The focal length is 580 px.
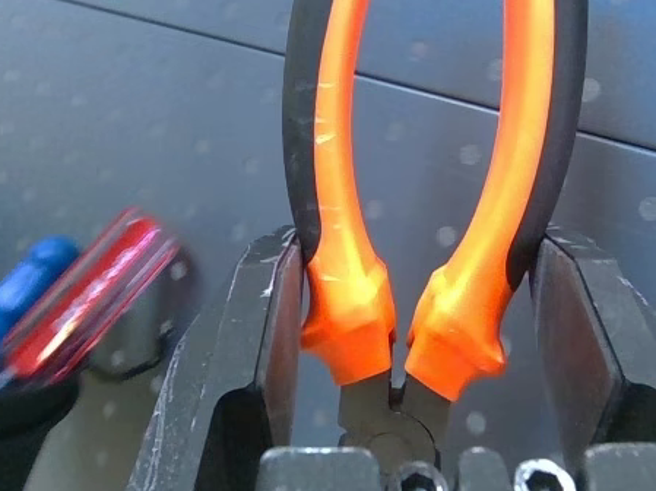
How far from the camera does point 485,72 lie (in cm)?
15.5

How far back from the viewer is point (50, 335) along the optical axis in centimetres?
19.4

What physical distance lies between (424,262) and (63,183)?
0.172m

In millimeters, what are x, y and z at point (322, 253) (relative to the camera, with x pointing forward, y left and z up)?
(123, 1, -1)

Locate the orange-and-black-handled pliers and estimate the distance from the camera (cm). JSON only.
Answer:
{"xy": [525, 120], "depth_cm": 11.2}

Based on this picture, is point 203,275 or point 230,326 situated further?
point 203,275

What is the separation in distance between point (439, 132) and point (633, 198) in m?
0.055

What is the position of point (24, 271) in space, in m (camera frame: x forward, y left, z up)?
(0.216, 0.109, -0.009)

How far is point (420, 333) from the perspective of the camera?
0.125 meters

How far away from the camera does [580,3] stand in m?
0.105

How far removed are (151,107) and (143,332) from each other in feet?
0.294

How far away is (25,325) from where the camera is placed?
196 millimetres

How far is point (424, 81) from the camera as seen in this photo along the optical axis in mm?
165

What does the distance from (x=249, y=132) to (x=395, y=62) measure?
5.9cm

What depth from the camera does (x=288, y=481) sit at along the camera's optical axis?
6.9 centimetres

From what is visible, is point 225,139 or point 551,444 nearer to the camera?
point 551,444

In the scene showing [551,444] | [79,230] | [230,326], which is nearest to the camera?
[230,326]

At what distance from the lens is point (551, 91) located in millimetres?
109
